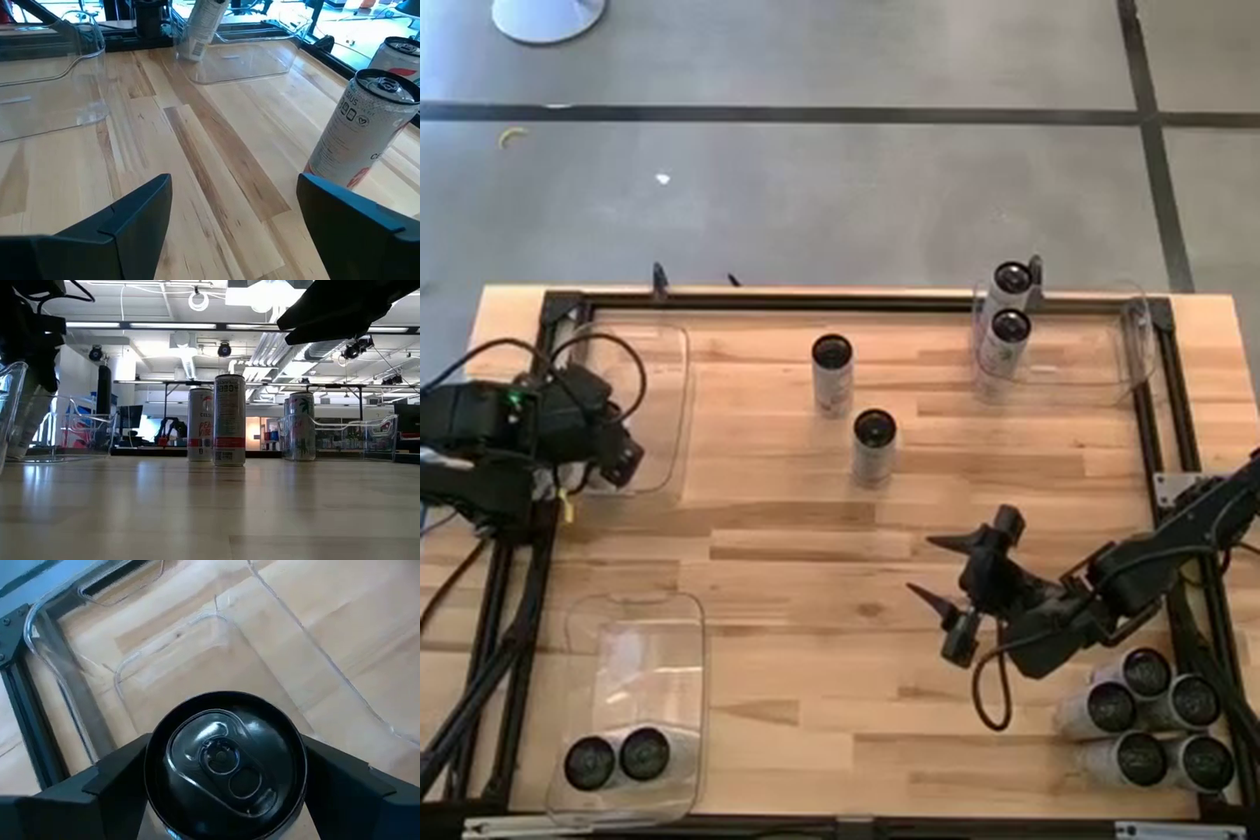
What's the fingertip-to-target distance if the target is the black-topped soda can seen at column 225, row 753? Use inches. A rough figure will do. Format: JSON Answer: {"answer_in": 1}
